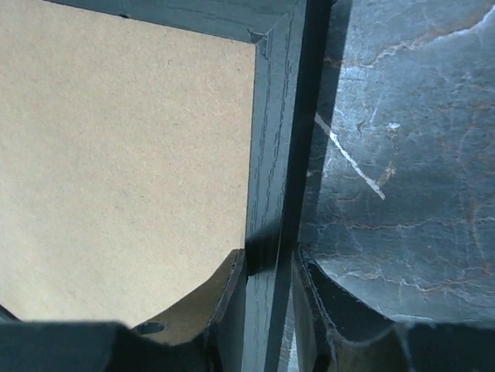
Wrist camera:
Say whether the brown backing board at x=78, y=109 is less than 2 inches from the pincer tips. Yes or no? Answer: no
